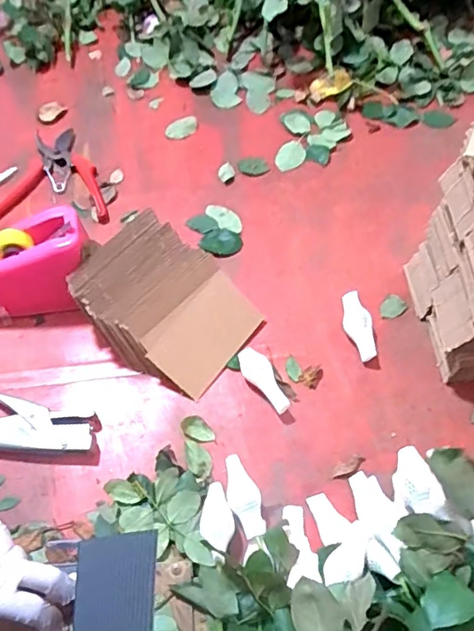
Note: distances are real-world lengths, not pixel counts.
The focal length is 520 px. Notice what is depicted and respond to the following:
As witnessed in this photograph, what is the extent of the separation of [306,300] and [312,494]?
25.5 cm

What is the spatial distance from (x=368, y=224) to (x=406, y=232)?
0.053 m

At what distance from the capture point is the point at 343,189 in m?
0.792

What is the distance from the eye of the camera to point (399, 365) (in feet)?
2.084

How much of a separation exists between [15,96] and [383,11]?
73.2 cm

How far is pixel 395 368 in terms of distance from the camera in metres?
0.633

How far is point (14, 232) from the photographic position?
0.615 meters

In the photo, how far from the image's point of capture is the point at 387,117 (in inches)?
33.55

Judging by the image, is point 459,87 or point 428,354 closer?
point 428,354

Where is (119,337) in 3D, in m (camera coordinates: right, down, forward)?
(-0.135, 0.029, 0.599)

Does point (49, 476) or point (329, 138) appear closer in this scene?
point (49, 476)

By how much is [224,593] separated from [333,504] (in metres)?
0.155

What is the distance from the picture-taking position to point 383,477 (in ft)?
1.798

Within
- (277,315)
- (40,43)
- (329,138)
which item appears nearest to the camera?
(277,315)

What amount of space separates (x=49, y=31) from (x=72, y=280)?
0.620 m

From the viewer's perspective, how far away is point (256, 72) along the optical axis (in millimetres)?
908

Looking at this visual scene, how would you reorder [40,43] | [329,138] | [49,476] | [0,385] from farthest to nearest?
[40,43]
[329,138]
[0,385]
[49,476]

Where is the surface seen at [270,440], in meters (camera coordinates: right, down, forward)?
(0.037, 0.146, 0.583)

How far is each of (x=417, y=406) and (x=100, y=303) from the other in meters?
0.384

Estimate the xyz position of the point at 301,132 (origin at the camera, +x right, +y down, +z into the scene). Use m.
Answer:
(0.094, -0.260, 0.846)

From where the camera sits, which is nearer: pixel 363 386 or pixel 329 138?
pixel 363 386

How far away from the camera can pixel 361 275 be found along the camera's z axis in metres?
0.706

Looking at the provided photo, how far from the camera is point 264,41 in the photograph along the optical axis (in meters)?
0.932
